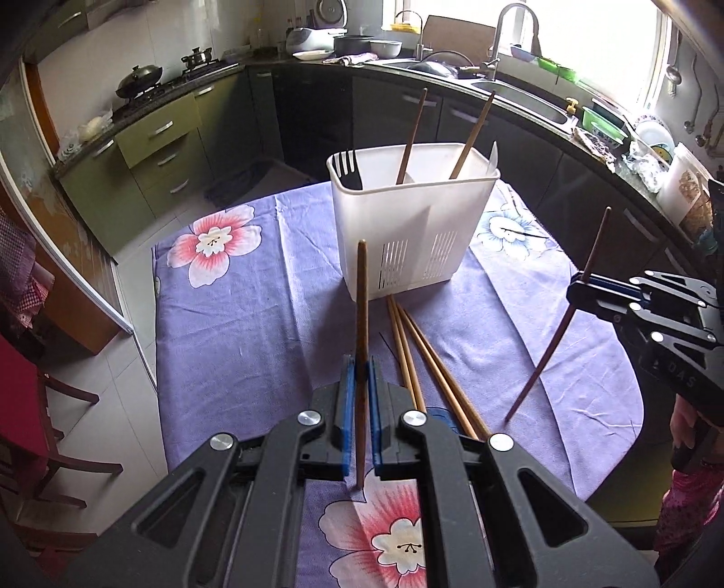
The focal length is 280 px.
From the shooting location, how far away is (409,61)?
3.036 feet

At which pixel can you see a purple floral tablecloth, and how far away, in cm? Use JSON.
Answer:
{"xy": [249, 326], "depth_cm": 30.9}

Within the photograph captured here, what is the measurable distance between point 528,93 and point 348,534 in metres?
1.433

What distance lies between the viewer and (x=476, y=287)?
33.8cm

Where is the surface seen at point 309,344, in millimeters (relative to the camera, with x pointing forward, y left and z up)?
(297, 54, -52)

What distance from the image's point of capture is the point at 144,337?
1074mm

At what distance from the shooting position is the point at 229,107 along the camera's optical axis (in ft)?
4.231

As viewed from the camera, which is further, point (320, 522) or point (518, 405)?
point (518, 405)

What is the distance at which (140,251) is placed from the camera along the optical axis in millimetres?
1384

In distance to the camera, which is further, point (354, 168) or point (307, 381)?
point (307, 381)

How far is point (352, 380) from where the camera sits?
0.104 meters

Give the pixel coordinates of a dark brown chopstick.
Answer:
(361,317)

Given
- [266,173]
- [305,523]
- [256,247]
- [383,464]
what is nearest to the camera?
[383,464]

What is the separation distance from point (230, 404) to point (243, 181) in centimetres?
181.5

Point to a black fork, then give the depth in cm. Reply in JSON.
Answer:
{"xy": [347, 168], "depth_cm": 22.9}

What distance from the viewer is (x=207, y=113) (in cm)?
121.0

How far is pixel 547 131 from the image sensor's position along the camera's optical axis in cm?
53.6

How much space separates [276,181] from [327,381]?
1.734 metres

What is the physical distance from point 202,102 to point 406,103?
1.208 meters

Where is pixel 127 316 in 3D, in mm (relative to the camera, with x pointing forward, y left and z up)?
(1105, 1244, -107)
